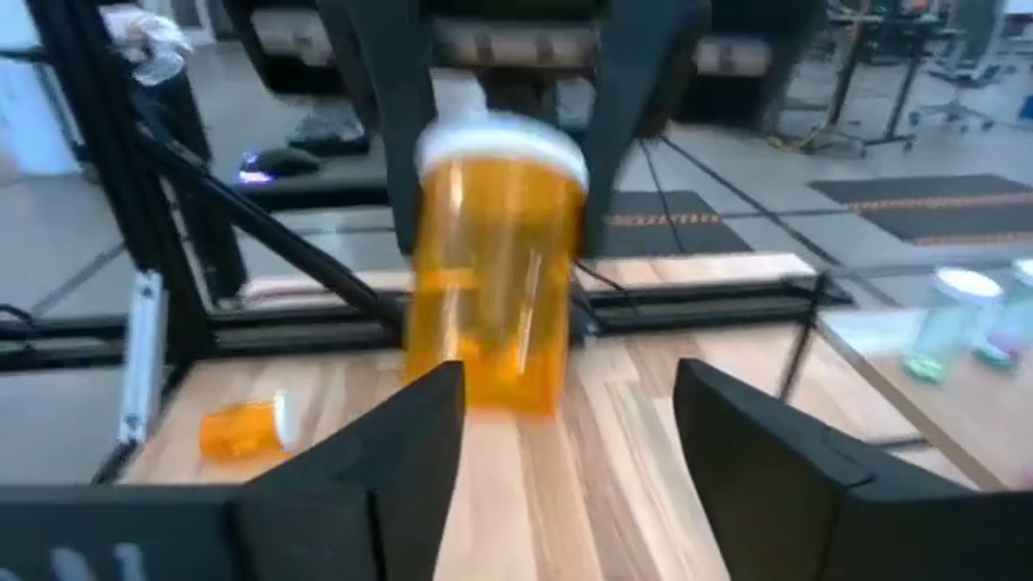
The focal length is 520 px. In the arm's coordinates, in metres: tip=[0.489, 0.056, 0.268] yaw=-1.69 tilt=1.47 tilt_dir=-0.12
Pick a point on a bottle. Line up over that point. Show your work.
Bottle: at (491, 283)
Where the gripper would land: below the picture
Offset right in the picture: about -0.018 m
Offset up in the picture: about 0.022 m
Picture right, in the arm's axes = (cos(yaw), sin(yaw)) = (cos(-1.69), sin(-1.69)) = (-0.119, -0.993)
Picture up, in the arm's axes = (-sin(yaw), cos(yaw)) = (0.993, -0.119)
Move = offset right * picture right + offset up * picture up = -0.018 * (-0.119, -0.993) + 0.022 * (0.993, -0.119) = (0.024, 0.015) m
Goal = tip + move = (0.489, 0.056) + (0.024, 0.015) = (0.513, 0.071) m
Length of the move = sqrt(0.024^2 + 0.015^2) = 0.028 m
Lined up already (within 0.02 m)? 0.028 >= 0.02, so no
